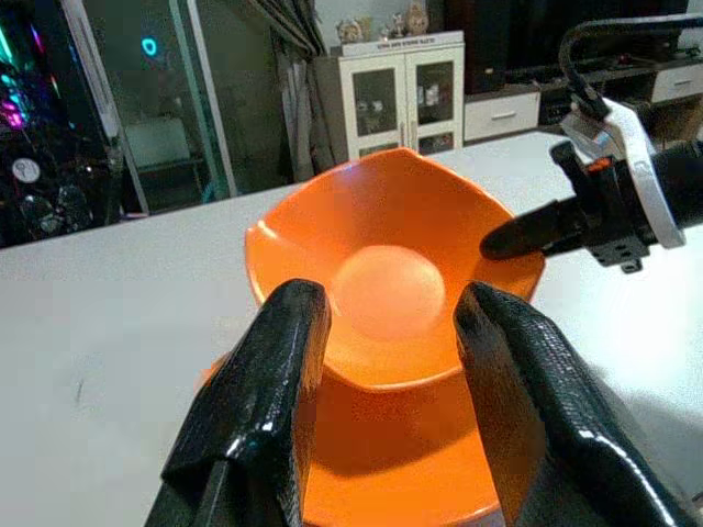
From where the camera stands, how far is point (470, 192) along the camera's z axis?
33.2cm

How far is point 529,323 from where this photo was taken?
0.242 feet

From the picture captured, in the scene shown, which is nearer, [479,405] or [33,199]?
[479,405]

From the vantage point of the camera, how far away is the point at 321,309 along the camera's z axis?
0.299 feet

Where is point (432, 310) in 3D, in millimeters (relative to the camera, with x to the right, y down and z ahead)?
(54, 34, 325)

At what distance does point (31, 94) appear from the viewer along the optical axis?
1061 mm

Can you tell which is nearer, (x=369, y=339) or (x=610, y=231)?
(x=610, y=231)

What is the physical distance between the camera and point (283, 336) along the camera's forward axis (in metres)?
0.072

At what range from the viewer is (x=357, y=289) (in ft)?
1.121

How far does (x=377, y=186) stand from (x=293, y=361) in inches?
11.76

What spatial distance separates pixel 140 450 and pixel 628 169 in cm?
33.2

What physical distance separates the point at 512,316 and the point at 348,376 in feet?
0.627

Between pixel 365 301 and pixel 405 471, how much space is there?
128mm

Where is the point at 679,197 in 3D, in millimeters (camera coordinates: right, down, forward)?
(165, -34, 229)

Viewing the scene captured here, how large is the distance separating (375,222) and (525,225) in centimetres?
11.9

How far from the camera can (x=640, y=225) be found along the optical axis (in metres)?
0.235

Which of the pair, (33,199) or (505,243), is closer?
(505,243)

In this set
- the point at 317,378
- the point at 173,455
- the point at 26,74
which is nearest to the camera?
the point at 173,455

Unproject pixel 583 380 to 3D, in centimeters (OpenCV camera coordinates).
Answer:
(3.2, 1.7, 6.3)

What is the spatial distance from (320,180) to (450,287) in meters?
0.128

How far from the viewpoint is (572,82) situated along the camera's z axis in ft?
0.821

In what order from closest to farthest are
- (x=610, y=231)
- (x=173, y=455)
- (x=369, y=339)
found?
(x=173, y=455) < (x=610, y=231) < (x=369, y=339)

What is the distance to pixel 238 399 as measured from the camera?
62 mm
